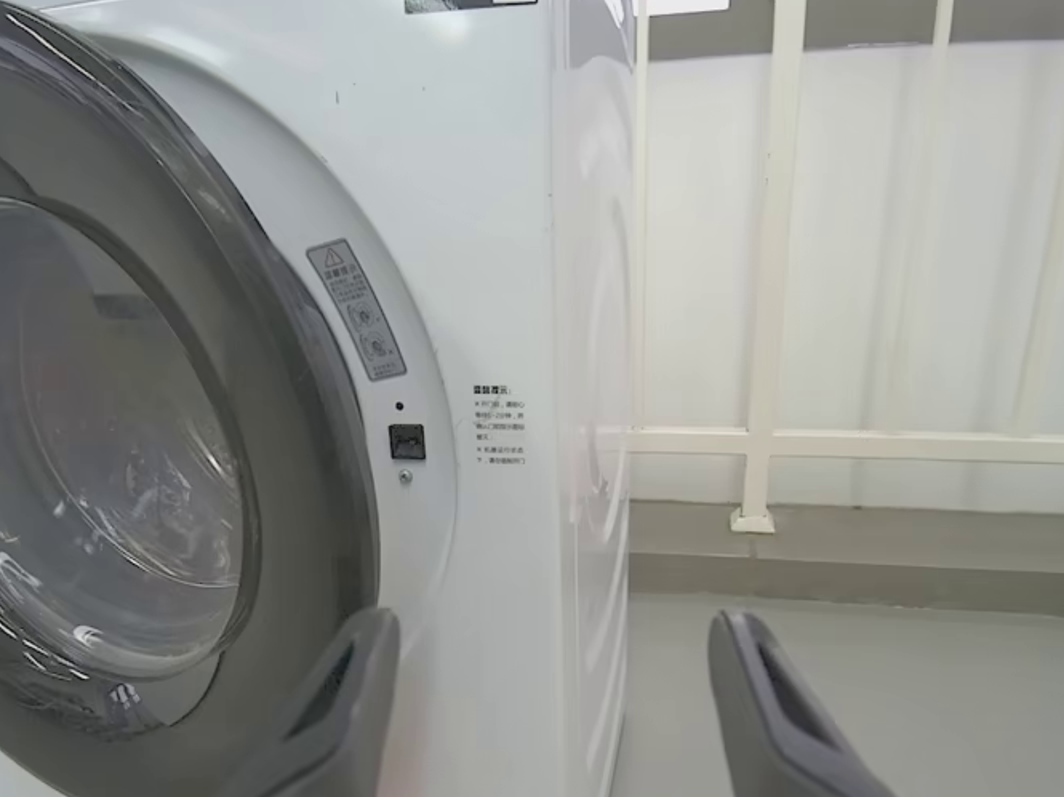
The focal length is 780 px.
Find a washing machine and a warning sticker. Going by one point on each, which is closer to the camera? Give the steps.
Washing machine: at (162, 191), depth ~ 38.2 cm
Warning sticker: at (332, 260), depth ~ 44.8 cm
Compare the depths: 38.2 < 44.8
Closer to the camera: washing machine
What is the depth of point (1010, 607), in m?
1.169
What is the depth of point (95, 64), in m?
0.377
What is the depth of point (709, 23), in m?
1.119
